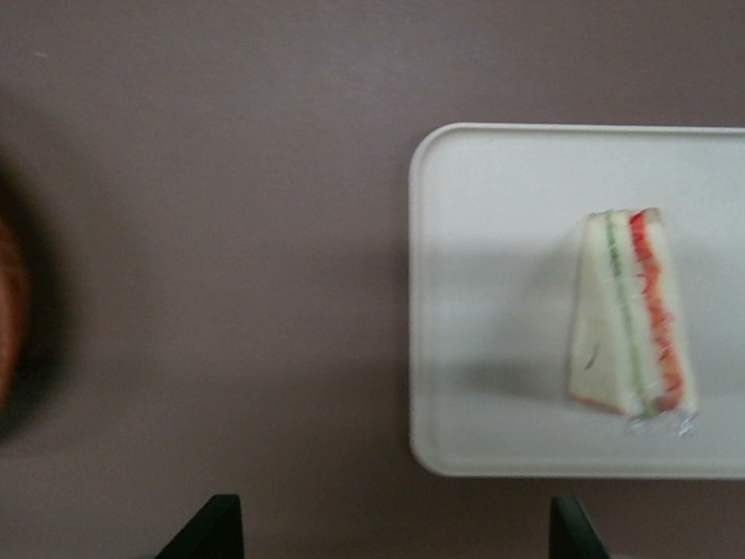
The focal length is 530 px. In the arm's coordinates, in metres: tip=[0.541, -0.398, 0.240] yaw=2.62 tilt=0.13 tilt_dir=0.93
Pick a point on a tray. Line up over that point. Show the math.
Tray: pixel (463, 301)
Going straight down, the gripper lands at: (425, 311)
Offset right in the image ≈ 0.028 m
Offset up in the image ≈ 0.008 m
Image right, in the arm's axes = (cos(yaw), sin(yaw)) = (cos(2.62), sin(2.62)) = (-0.867, 0.498)
Image up, in the arm's axes = (-sin(yaw), cos(yaw)) = (-0.498, -0.867)
Move = offset right × image right + offset up × image up = 0.028 × (-0.867, 0.498) + 0.008 × (-0.498, -0.867) = (-0.028, 0.007) m
New position = tip + move = (0.541, -0.398) + (-0.028, 0.007) = (0.513, -0.391) m
Length of the move = √((-0.028)² + 0.007²) = 0.029 m
Already lined up (within 0.02 m)? 0.029 ≥ 0.02, so no
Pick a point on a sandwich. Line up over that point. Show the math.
Sandwich: pixel (629, 318)
Going straight down, the gripper lands at: (425, 311)
Offset right in the image ≈ 0.126 m
Offset up in the image ≈ 0.013 m
Image right, in the arm's axes = (cos(yaw), sin(yaw)) = (cos(2.62), sin(2.62)) = (-0.867, 0.498)
Image up, in the arm's axes = (-sin(yaw), cos(yaw)) = (-0.498, -0.867)
Move = offset right × image right + offset up × image up = 0.126 × (-0.867, 0.498) + 0.013 × (-0.498, -0.867) = (-0.116, 0.051) m
New position = tip + move = (0.541, -0.398) + (-0.116, 0.051) = (0.425, -0.347) m
Length of the move = √((-0.116)² + 0.051²) = 0.127 m
Already lined up (within 0.02 m)? 0.127 ≥ 0.02, so no
